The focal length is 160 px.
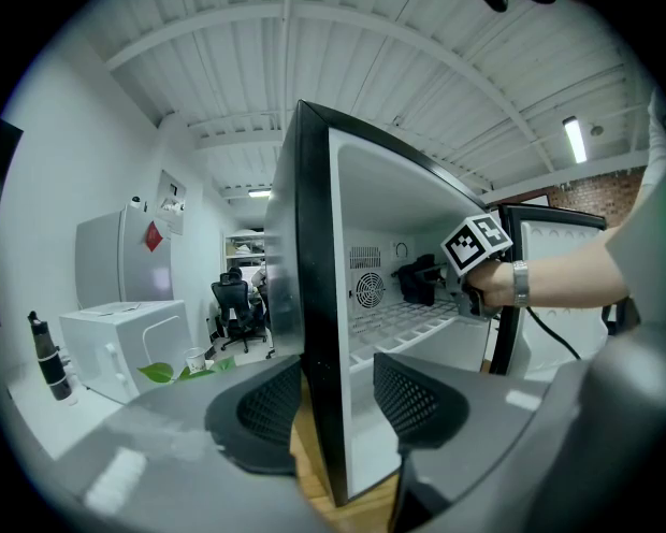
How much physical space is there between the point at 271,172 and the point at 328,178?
341.4 cm

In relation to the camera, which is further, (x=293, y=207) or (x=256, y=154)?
(x=256, y=154)

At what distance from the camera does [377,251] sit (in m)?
0.383

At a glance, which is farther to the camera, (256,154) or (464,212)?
(256,154)

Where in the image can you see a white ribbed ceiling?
[339, 70]

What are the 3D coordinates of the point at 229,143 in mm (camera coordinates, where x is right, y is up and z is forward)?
(-1365, 1634, 1649)

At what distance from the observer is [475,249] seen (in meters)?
0.185

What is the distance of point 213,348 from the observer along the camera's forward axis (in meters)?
2.059

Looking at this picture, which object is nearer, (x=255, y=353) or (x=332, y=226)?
(x=332, y=226)

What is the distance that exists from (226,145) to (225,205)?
1.840 m

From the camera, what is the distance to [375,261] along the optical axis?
37.9 cm

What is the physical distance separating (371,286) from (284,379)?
30.6cm

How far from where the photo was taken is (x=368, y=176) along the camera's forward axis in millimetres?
142

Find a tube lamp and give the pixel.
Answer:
(574, 139)

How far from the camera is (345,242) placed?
0.344 metres

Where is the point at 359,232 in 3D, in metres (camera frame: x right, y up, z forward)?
(0.059, 0.076, 0.357)

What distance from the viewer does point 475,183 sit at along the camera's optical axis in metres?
2.540

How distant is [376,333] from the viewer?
225 mm

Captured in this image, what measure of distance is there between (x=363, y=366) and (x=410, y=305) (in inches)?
10.36
